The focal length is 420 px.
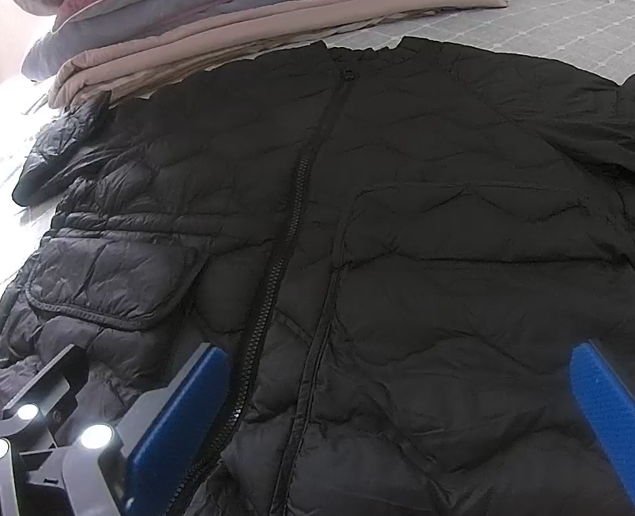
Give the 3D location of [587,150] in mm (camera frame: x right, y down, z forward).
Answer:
(233, -93, 301)

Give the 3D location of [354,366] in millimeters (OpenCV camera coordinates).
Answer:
(20, 62, 232)

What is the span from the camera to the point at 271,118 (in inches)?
17.13

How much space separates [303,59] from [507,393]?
49.8 cm

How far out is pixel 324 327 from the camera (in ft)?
0.850

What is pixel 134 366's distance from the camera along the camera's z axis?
0.839 feet

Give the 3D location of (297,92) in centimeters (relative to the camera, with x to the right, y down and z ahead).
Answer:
(-2.8, -19.5, 47.0)

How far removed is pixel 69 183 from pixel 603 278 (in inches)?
22.15

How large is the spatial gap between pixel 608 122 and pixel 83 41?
80.6 centimetres

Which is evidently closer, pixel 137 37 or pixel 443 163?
pixel 443 163

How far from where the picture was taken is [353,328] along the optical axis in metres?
0.251

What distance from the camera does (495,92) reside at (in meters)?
0.401

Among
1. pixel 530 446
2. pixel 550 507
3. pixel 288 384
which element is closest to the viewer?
pixel 550 507

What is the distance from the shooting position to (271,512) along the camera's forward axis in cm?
18.5

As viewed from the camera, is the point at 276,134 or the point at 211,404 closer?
the point at 211,404

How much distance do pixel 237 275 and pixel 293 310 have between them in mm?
57

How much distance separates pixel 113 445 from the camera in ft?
0.235

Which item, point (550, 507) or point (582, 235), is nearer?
point (550, 507)

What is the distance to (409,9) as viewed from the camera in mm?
608

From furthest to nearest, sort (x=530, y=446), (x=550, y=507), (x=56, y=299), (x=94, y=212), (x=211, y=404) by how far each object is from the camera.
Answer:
(x=94, y=212), (x=56, y=299), (x=530, y=446), (x=550, y=507), (x=211, y=404)

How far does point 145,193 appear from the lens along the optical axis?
1.280 feet

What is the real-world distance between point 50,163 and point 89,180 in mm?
112

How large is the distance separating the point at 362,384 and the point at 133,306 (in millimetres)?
173
